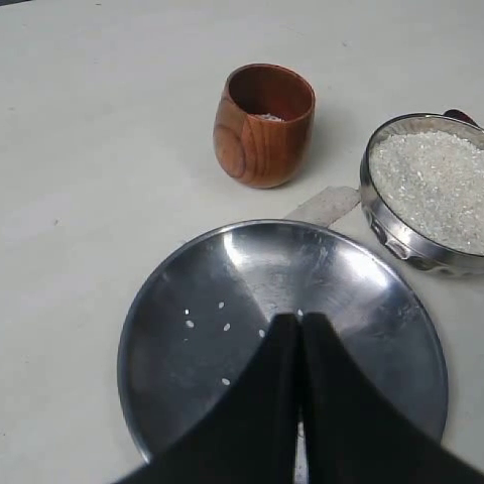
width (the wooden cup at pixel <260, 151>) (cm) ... 6.9
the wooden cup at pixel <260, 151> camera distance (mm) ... 354
